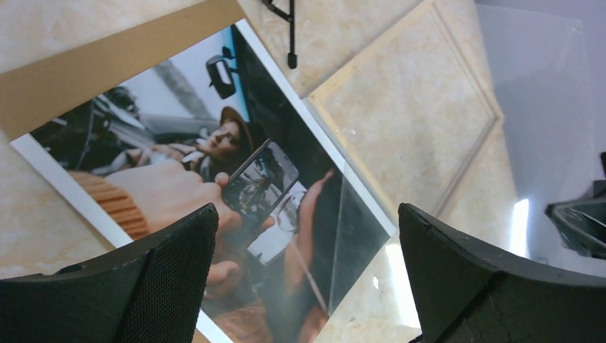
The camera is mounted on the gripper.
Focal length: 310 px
Q: Side of the brown board at pixel (121, 61) with respect to the end effector: left or right?
A: It's left for the brown board at pixel (121, 61).
Q: The brown board at pixel (121, 61) is how far from the camera in millimeters?
A: The brown board at pixel (121, 61) sits about 342 millimetres away.
